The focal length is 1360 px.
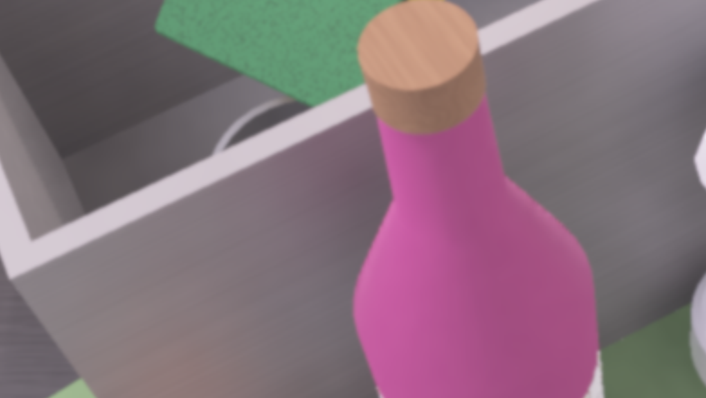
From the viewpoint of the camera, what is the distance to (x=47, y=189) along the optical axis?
573mm

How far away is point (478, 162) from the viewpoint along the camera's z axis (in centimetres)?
35.7

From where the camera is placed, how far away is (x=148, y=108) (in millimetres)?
745

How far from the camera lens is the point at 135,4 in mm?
692

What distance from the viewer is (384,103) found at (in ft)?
1.10

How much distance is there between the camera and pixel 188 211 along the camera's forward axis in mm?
433

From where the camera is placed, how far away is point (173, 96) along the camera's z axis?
0.75 meters
